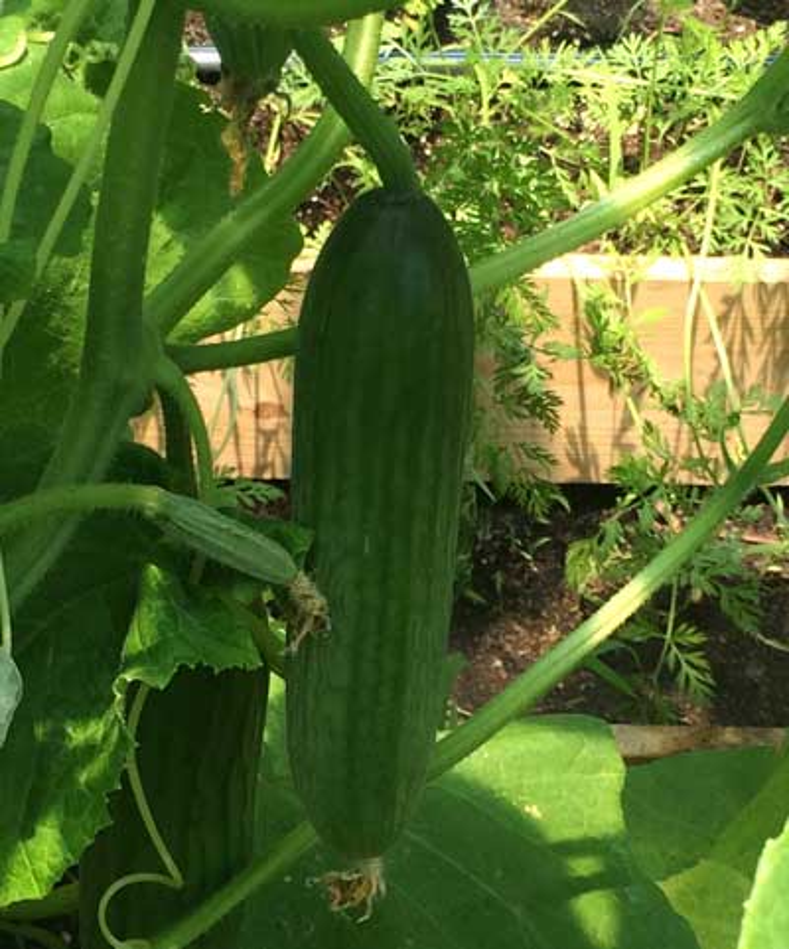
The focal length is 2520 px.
**Question:** For this image, is the camera closer to the large green leaf near (202, 212) or not, when compared with the spot at (381, 612)?
**Answer:** no

**Question:** So how much further back is the green leaf near (490, 857) than the cucumber stem near (263, 200), then, in inches? Number only.
**Answer:** 6.3

**Question:** If I'm looking through this camera, how far away is the dark green cucumber near (375, 510), in inches? Number only.
**Answer:** 23.8

**Question:** The spot at (117, 231) is how far from the camera, in inches? Number only.
**Answer:** 23.3

**Question:** what depth is the spot at (30, 794) at
Answer in inches. Number only.
**Answer:** 25.6

**Question:** Between the cucumber stem near (263, 200) and the large green leaf near (202, 212), how far is it, in inches? Number only.
**Answer:** 2.6

**Question:** how far is it the dark green cucumber near (375, 510) to the green leaf near (490, 857)
Answer in inches. Number only.
**Answer:** 9.7

